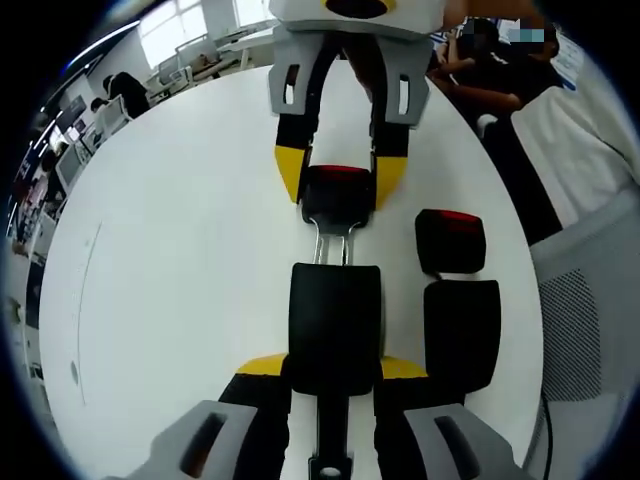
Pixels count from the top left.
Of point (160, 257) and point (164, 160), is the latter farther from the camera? yes
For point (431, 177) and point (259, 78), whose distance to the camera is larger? Point (259, 78) lies farther out.
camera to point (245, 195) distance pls Depth: 165 mm.
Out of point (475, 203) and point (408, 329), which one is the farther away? Point (475, 203), it's more distant.
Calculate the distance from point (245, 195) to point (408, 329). Estimated: 162 mm.
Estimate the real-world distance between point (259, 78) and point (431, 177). About 360 mm.
